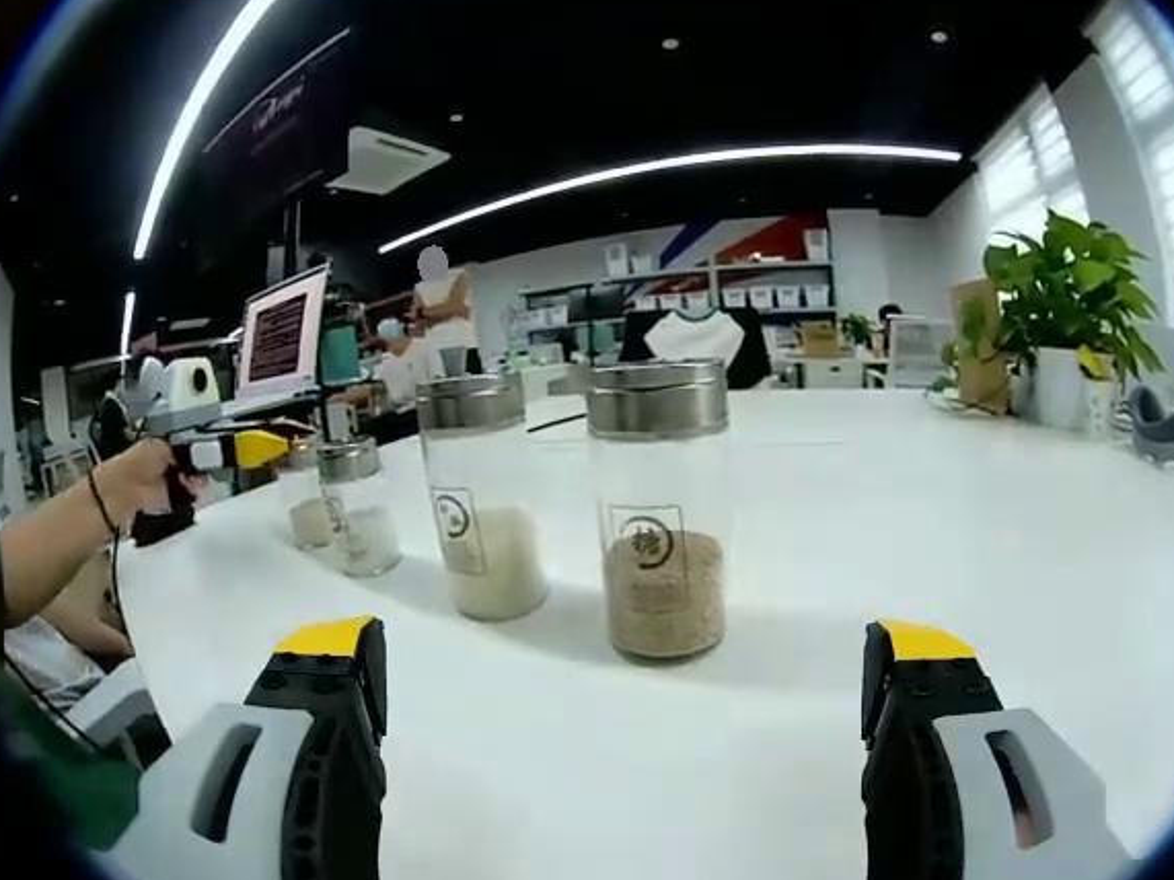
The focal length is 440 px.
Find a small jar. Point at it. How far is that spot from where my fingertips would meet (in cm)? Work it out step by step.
Where the fingertips would meet: at (661, 608), depth ≈ 12.8 cm
Small jar: at (658, 416), depth ≈ 14.0 cm
Ahead = object depth − fingertip depth = 14.0 − 12.8 = 1.2 cm
Right of the fingertips ≈ 0.0 cm
Down from the fingertips ≈ -6.0 cm
Total distance = √(ahead² + right² + down²) = √(1.2² + 0.0² + (-6.0)²) = 6.1 cm
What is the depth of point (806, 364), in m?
2.524
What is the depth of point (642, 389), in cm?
14.0
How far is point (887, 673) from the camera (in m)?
0.071
